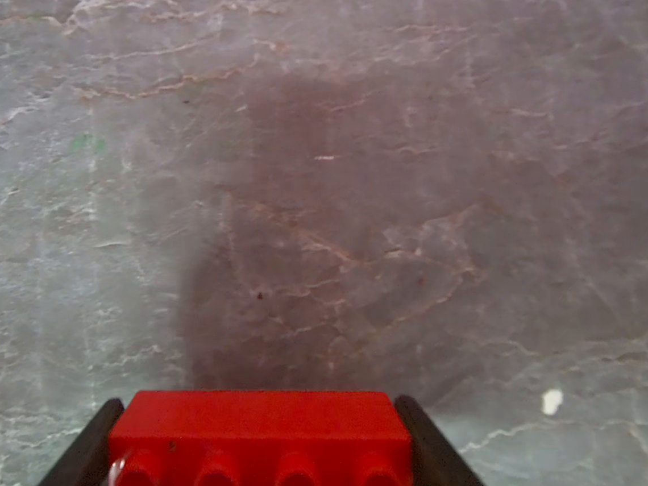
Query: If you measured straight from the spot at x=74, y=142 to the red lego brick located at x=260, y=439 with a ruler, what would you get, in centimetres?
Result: 10.8 centimeters.
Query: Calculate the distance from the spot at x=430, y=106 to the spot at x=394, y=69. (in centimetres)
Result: 1.7 centimeters.
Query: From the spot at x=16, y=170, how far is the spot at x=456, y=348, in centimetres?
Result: 15.7 centimeters.
